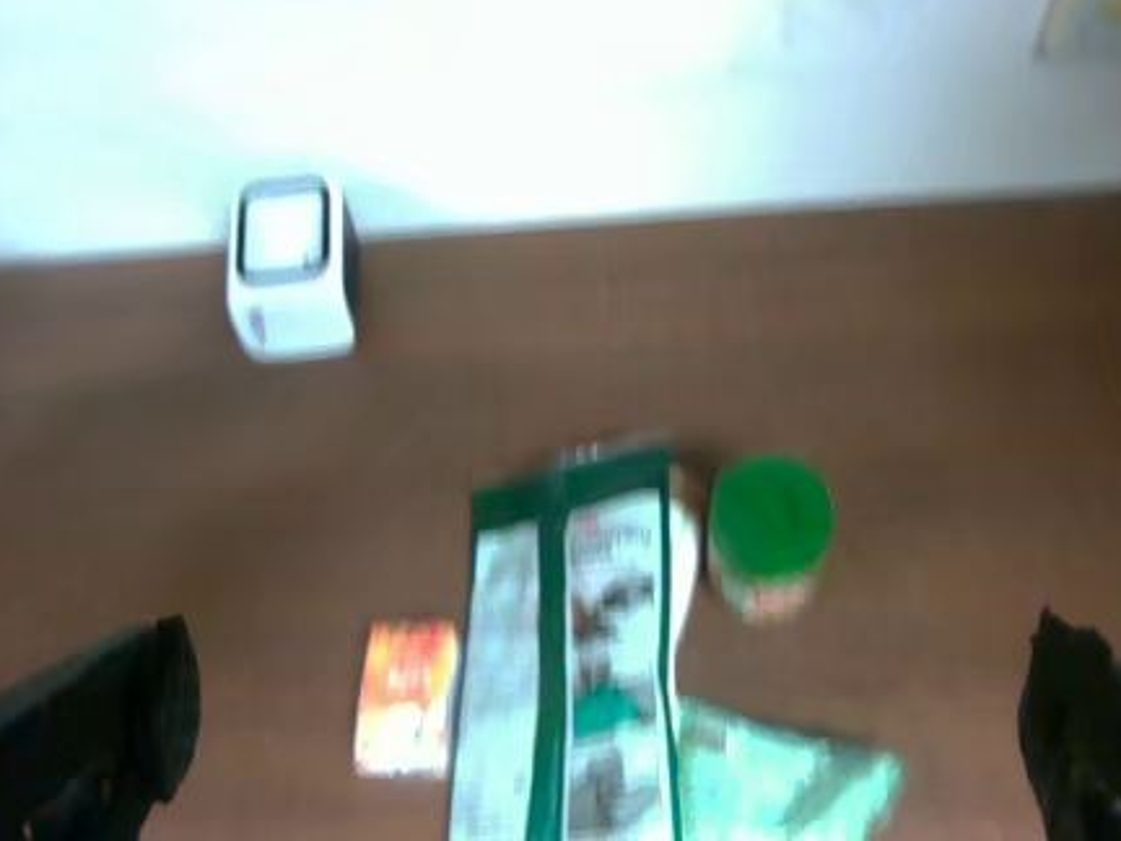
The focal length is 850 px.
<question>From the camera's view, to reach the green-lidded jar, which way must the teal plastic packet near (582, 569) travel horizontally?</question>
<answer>right</answer>
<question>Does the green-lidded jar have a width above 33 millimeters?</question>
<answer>yes</answer>
